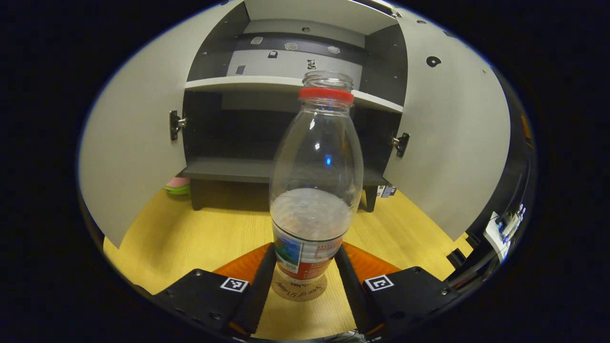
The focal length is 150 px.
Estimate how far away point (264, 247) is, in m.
0.126
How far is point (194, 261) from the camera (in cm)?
17.4
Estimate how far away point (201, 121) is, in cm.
28.7
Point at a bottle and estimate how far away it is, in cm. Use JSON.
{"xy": [318, 166], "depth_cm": 7.5}
